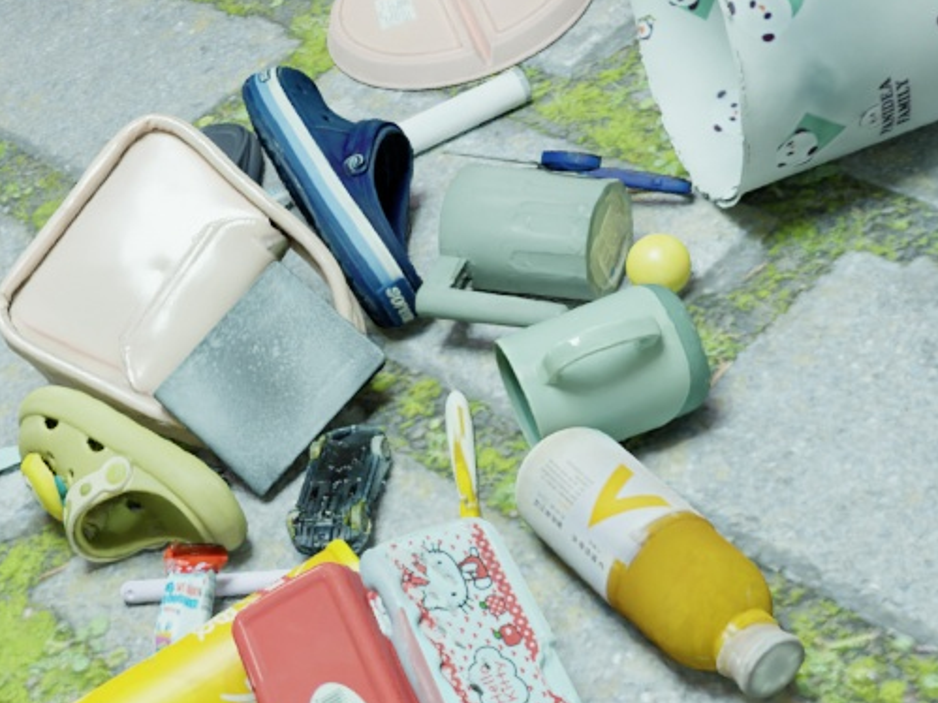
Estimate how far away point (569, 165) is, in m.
1.152
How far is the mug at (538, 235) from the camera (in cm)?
111.1
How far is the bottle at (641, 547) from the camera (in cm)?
90.4
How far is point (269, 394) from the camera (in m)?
1.079
